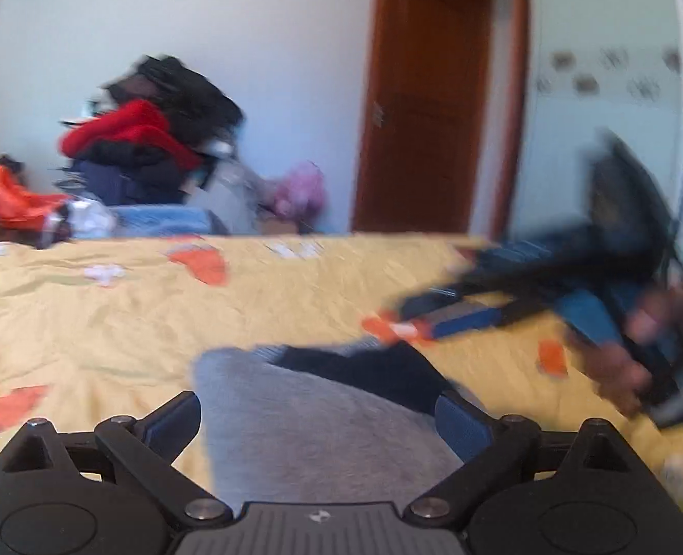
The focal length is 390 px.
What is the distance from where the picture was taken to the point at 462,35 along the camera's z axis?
224.4 centimetres

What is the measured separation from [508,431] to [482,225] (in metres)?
2.807

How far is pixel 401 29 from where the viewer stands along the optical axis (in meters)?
2.148

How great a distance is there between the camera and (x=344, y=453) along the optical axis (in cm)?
21.0

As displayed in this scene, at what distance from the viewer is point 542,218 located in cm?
134.3

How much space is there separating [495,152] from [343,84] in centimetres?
115.7

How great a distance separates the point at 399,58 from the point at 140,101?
1.640m

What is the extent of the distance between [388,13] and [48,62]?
2247 millimetres

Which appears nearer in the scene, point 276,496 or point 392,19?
point 276,496

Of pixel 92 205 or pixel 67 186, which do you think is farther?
pixel 67 186

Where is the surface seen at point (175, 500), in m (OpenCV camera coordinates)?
(-0.030, 0.041, 0.057)

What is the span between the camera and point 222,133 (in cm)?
193.0

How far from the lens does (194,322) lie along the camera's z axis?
0.412m

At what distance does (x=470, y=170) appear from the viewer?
8.580 feet

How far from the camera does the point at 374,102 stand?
7.528 feet

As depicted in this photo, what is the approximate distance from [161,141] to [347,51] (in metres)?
1.352

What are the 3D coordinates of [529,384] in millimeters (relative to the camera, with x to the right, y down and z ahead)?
(201, 110, 363)

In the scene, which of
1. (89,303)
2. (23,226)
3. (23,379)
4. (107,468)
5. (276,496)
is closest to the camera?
(107,468)

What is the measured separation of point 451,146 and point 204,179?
1.671m

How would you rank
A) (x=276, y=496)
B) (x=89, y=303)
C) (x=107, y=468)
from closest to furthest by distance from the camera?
(x=107, y=468) < (x=276, y=496) < (x=89, y=303)

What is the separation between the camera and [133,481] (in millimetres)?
62

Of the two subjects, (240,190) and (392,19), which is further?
(392,19)

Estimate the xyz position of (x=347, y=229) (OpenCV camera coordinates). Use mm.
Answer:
(41, -324, 2586)
